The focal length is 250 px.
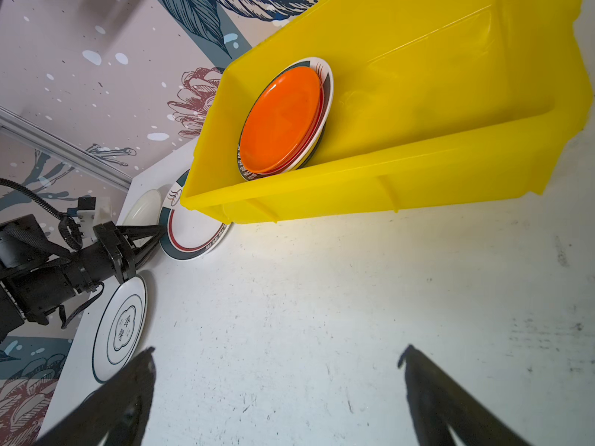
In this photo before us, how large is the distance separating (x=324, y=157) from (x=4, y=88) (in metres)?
0.774

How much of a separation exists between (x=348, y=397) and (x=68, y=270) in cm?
39.8

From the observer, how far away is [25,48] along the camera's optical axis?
1.499 ft

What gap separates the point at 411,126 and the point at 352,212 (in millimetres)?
110

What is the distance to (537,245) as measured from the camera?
0.196 meters

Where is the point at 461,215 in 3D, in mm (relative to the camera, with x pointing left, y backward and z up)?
(-142, -229, 6)

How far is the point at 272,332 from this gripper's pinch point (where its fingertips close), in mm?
209

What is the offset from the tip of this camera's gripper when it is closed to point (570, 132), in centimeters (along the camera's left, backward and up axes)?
(-13.9, -3.5, 9.0)

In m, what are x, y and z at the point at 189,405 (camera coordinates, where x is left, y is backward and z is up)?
(0.140, -0.317, -0.220)

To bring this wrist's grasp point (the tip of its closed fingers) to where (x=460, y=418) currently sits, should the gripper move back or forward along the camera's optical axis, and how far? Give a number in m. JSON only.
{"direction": "back", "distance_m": 0.025}

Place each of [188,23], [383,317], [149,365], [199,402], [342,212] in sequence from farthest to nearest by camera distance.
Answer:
[188,23] → [199,402] → [342,212] → [383,317] → [149,365]

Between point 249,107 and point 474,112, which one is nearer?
point 474,112

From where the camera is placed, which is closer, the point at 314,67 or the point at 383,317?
the point at 383,317

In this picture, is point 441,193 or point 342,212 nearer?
point 441,193

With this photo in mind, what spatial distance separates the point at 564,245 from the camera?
18.8cm

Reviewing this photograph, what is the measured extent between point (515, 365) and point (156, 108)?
711 mm

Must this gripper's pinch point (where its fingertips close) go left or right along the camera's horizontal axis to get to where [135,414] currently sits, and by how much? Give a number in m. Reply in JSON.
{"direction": "left", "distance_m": 0.045}

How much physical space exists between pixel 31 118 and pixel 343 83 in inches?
31.55

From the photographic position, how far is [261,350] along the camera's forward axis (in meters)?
0.289

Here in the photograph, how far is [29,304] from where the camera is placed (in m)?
0.308

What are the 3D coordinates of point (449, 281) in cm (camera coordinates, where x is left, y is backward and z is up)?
(-12.4, -21.7, -4.5)

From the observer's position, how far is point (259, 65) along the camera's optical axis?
1.246 ft

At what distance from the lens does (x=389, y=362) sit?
0.218 m

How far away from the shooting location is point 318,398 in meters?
0.238

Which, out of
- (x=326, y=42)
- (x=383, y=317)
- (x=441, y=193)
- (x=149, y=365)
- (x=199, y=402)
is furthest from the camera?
(x=326, y=42)

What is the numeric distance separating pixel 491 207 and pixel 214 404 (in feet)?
1.140

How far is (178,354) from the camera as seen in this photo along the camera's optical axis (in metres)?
0.362
